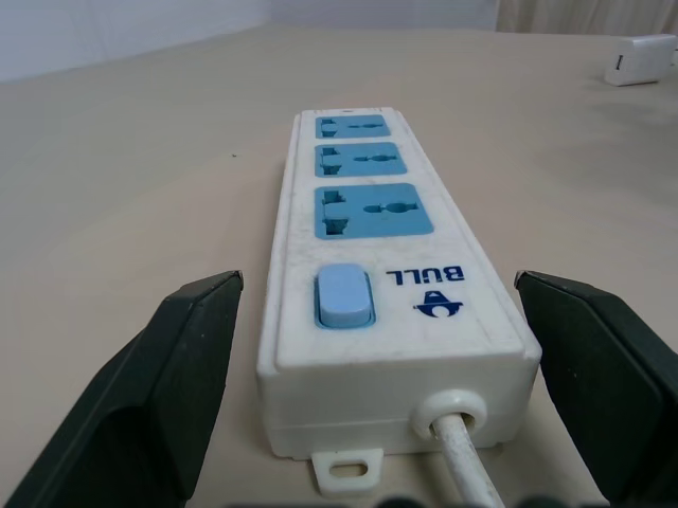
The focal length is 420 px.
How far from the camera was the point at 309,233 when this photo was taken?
0.119 m

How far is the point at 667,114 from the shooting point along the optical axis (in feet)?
0.956

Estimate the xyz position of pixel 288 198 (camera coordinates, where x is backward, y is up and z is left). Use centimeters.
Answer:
(-13.9, 1.9, 1.7)

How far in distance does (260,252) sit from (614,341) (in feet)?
0.448

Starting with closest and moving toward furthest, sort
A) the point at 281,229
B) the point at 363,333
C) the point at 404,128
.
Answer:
the point at 363,333 → the point at 281,229 → the point at 404,128

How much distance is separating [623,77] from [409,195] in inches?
13.39

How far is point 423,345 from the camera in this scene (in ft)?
0.279

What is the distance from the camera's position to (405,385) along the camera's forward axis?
0.086 meters

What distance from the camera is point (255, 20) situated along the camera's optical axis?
797mm

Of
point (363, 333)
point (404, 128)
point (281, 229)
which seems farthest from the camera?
point (404, 128)

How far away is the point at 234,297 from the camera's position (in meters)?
0.103

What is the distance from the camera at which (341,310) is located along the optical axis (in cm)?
8.8

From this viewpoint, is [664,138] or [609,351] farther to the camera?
[664,138]

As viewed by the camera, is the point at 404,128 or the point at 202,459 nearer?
the point at 202,459

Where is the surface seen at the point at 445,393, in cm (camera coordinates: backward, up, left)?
(-8.8, -2.9, -2.2)

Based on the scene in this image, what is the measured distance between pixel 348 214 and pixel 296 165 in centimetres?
4.5

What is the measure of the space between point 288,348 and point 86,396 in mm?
36

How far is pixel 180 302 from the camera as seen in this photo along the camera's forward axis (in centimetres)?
7.9

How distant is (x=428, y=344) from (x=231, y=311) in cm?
4.7

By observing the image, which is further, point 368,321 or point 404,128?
point 404,128

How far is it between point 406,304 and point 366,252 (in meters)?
0.023

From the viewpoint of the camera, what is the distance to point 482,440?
98mm

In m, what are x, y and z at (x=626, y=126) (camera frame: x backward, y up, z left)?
(-0.277, 0.087, -0.193)
